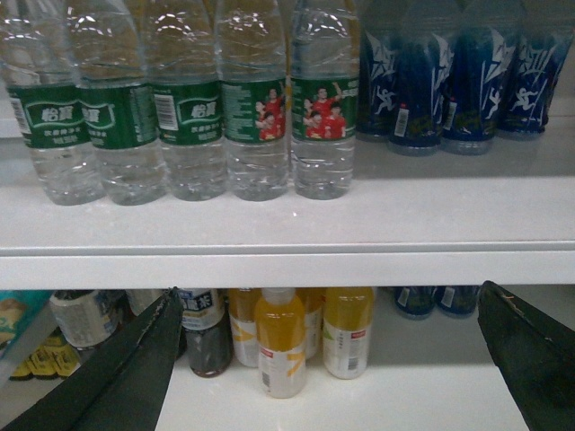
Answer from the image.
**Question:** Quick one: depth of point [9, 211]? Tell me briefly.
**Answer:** About 358 mm.

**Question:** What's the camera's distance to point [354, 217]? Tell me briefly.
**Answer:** 335 mm.

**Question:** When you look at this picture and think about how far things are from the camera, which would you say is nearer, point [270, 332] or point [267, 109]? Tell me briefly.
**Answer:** Point [267, 109], by the look of it.

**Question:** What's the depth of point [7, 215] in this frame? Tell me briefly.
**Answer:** The camera is 350 mm from point [7, 215].

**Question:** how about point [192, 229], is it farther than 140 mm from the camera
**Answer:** yes

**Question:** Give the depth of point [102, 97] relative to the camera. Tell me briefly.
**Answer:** Maybe 306 mm.

